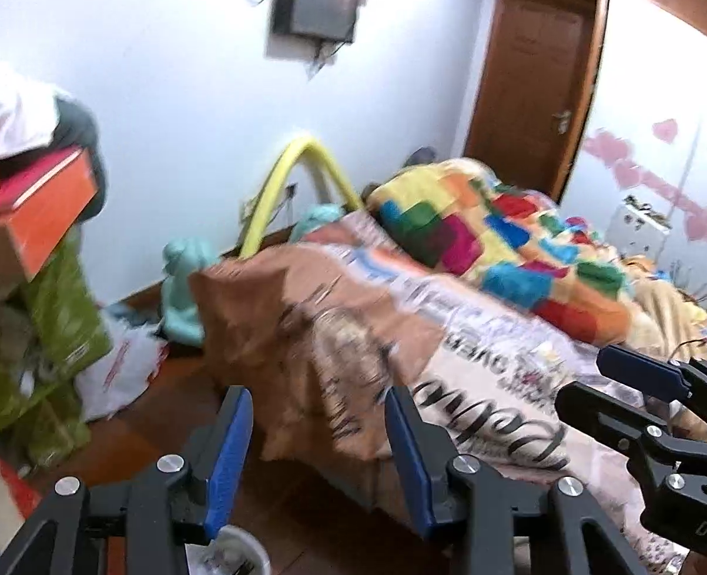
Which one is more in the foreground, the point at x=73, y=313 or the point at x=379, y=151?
It's the point at x=73, y=313.

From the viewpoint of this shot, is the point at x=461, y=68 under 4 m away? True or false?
True

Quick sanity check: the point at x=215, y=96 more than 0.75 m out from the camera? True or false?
True

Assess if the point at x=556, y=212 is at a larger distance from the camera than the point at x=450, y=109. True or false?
False

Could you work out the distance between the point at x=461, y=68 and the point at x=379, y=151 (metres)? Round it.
~1.3 m

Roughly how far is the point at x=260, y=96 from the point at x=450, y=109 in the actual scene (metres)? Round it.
About 2.0 m, straight-line.

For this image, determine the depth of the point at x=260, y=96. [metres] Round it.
About 1.2 m from the camera.

